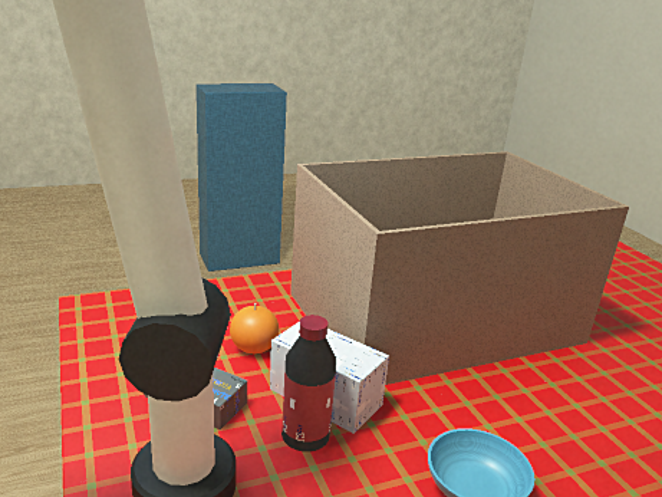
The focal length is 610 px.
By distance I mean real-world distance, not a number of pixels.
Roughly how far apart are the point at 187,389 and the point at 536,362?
21.64 inches

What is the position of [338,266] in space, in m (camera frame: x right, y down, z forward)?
(0.009, 0.024, 0.804)

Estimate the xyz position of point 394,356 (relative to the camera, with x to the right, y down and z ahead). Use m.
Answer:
(0.081, 0.139, 0.784)

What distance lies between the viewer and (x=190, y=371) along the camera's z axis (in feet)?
1.653

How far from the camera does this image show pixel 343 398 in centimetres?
70.1

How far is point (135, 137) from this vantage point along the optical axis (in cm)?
43.7

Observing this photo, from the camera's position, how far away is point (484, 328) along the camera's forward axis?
828mm

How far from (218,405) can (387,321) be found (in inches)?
8.86

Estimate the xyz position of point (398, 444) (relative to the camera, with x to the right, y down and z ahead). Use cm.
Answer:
(7.7, 22.5, 70.1)

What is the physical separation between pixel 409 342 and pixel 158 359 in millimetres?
375

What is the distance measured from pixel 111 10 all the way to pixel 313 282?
21.48 inches

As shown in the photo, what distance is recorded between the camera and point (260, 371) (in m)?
0.805

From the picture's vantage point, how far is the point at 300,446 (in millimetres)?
675

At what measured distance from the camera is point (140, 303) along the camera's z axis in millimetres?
497

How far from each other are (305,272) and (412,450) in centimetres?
32.7

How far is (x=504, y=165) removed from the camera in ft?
3.453

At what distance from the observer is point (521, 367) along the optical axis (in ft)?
2.826
